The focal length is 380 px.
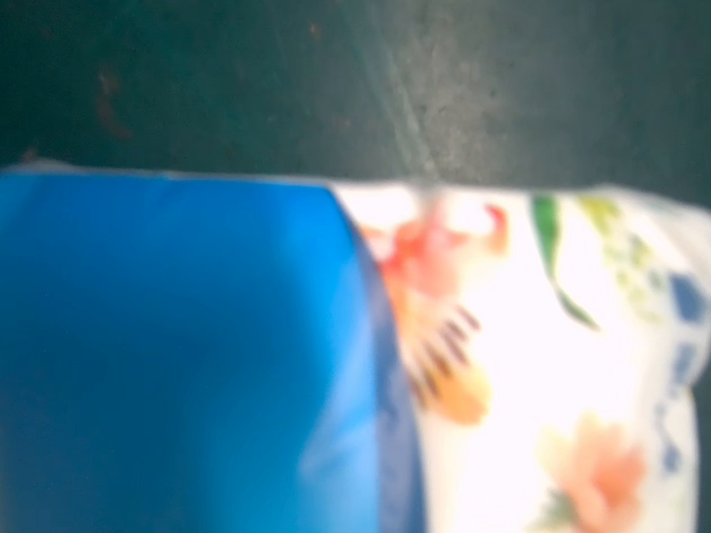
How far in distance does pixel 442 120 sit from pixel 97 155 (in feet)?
0.283

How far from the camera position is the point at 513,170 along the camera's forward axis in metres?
0.107

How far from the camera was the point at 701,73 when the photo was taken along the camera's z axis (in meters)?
0.114

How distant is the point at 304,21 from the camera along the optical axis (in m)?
0.099

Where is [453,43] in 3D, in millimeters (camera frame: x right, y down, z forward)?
(25, -53, 104)

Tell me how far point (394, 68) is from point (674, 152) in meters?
0.085

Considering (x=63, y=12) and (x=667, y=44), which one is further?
(x=667, y=44)

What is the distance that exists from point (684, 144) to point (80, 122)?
0.162m

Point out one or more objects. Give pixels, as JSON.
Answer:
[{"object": "pack", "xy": [347, 388]}]

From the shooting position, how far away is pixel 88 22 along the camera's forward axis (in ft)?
0.303

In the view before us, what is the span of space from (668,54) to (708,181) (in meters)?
0.036

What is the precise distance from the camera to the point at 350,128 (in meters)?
0.101

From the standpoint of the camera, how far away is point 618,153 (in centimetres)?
11.1

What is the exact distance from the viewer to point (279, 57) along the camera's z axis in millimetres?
98

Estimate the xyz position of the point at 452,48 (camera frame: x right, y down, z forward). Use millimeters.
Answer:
(25, -52, 104)

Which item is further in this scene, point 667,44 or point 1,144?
point 667,44

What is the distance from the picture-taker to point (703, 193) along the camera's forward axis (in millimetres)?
115
